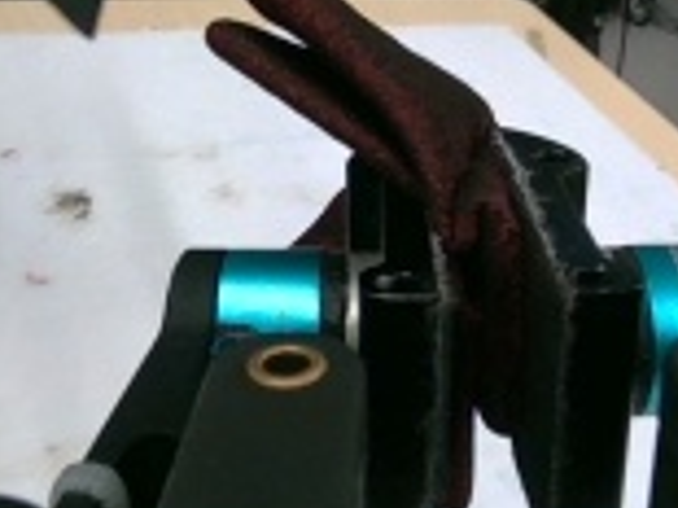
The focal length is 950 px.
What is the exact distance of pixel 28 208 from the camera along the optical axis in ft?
1.450

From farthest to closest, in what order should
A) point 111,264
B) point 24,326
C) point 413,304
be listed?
point 111,264, point 24,326, point 413,304

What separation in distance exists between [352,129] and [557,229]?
0.029 m

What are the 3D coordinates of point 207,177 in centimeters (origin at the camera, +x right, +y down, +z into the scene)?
(-6.7, -4.0, 48.6)

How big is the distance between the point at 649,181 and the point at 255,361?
1.678 ft

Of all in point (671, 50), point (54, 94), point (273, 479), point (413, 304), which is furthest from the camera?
point (671, 50)

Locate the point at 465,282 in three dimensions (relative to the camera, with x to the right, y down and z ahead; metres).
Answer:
(0.013, 0.003, 0.098)

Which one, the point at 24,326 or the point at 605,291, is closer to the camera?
the point at 605,291

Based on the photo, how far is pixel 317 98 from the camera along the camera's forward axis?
10.8 cm

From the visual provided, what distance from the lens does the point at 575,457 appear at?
0.086 metres

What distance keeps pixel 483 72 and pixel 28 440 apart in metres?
0.402

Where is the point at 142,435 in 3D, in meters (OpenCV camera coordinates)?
(-0.015, 0.014, 0.075)

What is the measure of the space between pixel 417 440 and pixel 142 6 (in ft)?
2.068

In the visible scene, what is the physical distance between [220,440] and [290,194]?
0.421 meters

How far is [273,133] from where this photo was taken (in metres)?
0.529

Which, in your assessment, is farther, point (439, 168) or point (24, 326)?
point (24, 326)

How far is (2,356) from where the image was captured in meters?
0.370

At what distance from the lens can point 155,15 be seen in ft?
2.153

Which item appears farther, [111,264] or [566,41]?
[566,41]

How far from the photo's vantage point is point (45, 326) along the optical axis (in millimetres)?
386

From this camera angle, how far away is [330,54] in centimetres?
10.4

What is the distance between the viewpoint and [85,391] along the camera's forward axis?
0.362 metres

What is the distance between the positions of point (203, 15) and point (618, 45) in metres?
2.006
